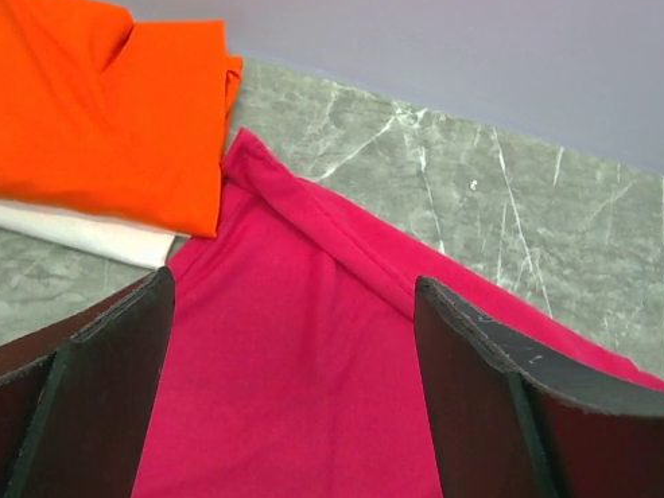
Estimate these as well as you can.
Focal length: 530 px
The camera's distance to the folded bright orange t-shirt located at <73, 113> comes out to 392 mm.
The camera's distance to the flat white slab located at <32, 228> comes out to 384 mm.
The camera's distance to the surface at <80, 276> comes out to 392 mm.
The camera's distance to the surface at <337, 366> comes out to 421 mm.
The camera's distance to the surface at <616, 105> comes out to 576 mm.
